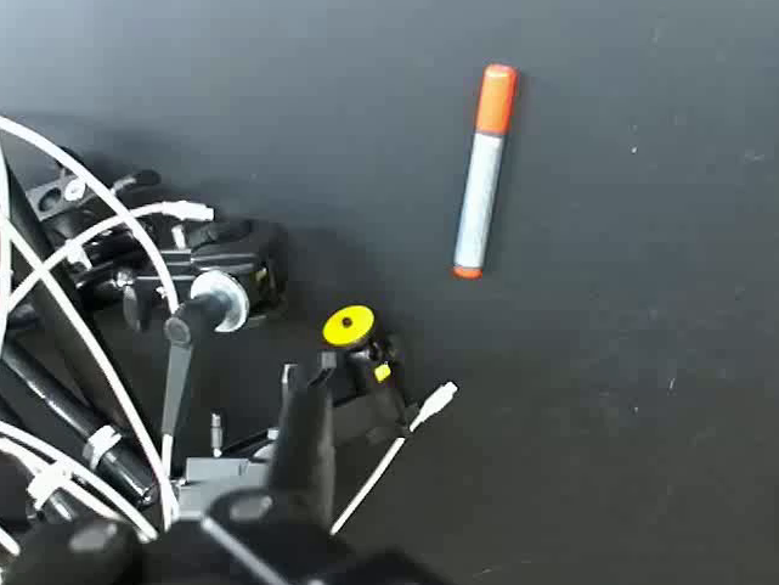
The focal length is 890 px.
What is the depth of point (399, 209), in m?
0.571
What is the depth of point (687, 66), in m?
0.513
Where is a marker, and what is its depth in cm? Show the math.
Position in the image: (485, 173)
Endpoints: (466, 277), (502, 65)
Size in pixels = √((502 - 466)² + (277 - 65)²) = 215 px
Real size ≈ 13.4 cm
Depth = focal length × real size / size in pixels = 890 × 13.4 / 215 = 55.5 cm
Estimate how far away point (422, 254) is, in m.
0.581
